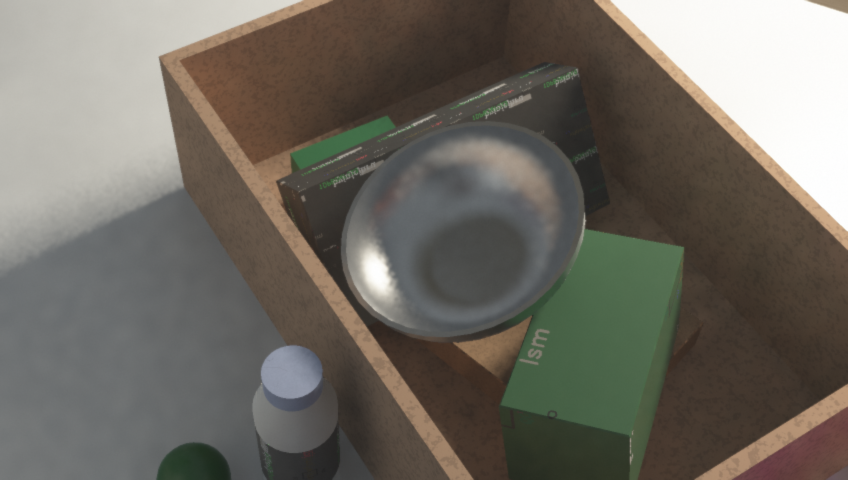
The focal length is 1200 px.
Is the breadth of the bowl at (464,232) smaller than 0.08 meters? Return a boolean. False
What's the 3D distance the bowl at (464,232) to the bottle at (296,418), in m? Roughly is fine. Digits only. 0.15
